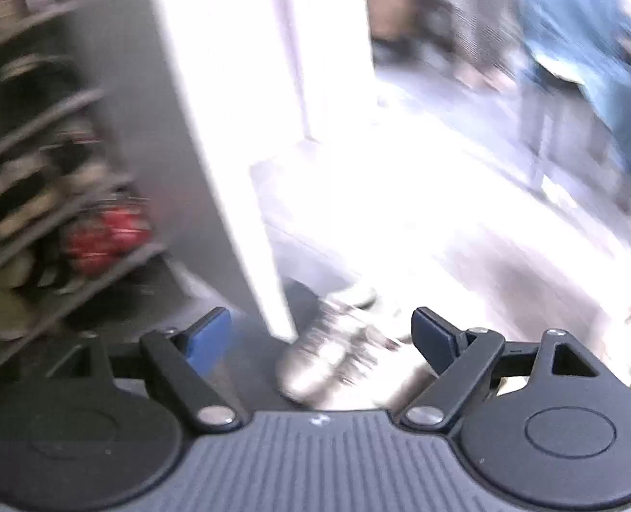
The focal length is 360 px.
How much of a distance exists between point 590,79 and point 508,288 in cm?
60.2

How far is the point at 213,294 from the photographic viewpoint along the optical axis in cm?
82.3

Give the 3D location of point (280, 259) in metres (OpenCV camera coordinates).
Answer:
(-0.088, 0.009, 0.905)

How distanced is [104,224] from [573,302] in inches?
40.41

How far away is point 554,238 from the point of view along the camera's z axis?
0.795 meters

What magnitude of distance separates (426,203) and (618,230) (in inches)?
24.15

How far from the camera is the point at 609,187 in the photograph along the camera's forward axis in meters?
0.892

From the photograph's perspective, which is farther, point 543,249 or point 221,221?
point 543,249

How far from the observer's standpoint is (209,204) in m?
0.393

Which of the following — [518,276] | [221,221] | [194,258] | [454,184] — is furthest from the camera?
[454,184]

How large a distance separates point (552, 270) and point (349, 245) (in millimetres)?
525

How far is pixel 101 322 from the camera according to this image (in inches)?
31.24

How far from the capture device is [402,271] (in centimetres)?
82.0

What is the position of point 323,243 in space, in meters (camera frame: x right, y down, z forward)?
(0.020, -0.034, 0.937)

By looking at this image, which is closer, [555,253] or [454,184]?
[555,253]

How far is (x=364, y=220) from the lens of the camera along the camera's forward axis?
976 millimetres

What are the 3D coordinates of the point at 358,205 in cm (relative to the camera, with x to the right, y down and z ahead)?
(12.5, -14.9, 103.0)

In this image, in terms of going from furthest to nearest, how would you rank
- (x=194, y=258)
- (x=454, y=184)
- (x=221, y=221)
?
(x=454, y=184)
(x=194, y=258)
(x=221, y=221)

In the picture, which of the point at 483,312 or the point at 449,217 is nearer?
the point at 483,312

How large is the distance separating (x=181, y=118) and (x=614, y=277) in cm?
97.3

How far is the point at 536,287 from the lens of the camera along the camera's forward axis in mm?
710

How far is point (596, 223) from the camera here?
0.799m

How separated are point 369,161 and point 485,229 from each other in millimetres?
494
